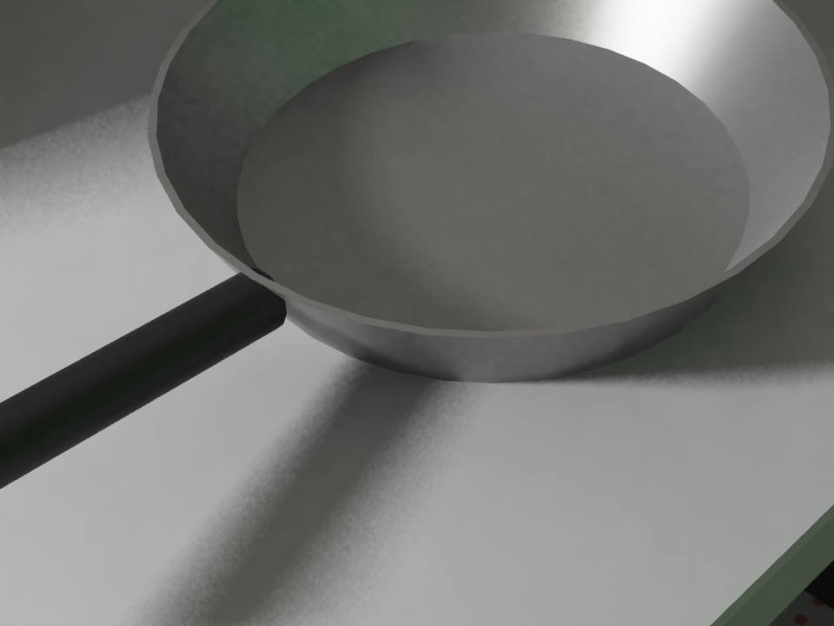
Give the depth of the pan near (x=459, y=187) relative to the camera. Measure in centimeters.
About 72.5 cm
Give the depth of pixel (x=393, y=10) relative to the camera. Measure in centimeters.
About 78.4 cm
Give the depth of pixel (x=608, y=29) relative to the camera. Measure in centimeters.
About 78.0 cm
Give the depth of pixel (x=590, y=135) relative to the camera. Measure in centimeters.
About 74.3 cm
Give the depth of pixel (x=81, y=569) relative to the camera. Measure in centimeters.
About 60.9 cm
